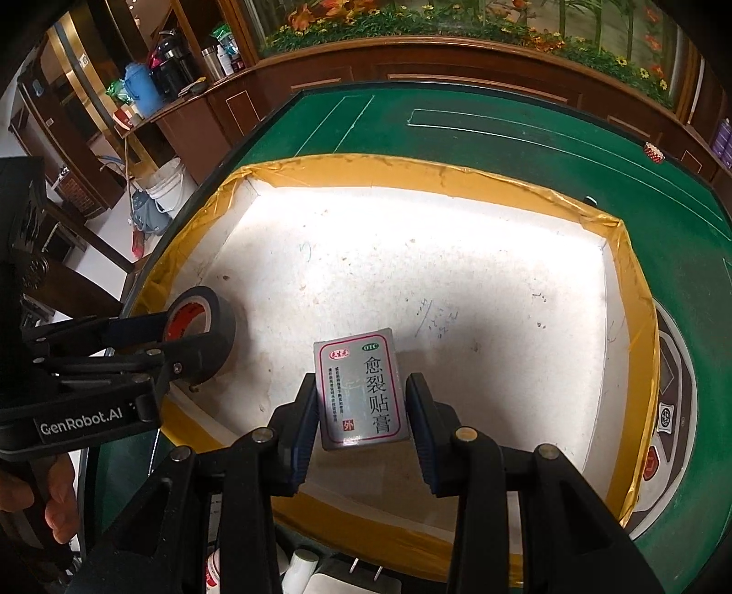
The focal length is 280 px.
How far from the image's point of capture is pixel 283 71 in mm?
798

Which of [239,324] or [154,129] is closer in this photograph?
[239,324]

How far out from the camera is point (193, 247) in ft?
0.62

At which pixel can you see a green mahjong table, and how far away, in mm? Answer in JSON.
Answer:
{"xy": [503, 133], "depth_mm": 235}

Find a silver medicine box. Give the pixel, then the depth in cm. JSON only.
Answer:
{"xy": [361, 389], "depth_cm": 10.2}

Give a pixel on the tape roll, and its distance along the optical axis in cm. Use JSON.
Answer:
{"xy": [215, 333], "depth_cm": 13.6}

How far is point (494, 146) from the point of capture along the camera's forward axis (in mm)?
225

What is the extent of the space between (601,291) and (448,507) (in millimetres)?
143

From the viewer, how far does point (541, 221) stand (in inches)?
5.46

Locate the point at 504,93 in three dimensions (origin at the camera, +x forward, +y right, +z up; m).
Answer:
(0.274, 0.197, 0.301)

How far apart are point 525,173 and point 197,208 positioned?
1.080 feet

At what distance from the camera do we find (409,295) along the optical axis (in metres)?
0.15

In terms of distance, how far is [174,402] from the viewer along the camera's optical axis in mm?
132

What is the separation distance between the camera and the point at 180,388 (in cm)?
15.5

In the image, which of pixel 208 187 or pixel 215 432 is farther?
pixel 208 187

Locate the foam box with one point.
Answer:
(631, 320)

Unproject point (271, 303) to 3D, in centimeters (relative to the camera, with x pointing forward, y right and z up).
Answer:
(17.3, -5.9, 0.2)

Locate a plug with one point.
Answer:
(329, 575)

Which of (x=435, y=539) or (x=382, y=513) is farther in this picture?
(x=382, y=513)

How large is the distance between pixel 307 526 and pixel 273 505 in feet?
0.05

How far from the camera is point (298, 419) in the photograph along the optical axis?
0.08 m

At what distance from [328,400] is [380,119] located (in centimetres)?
30.8
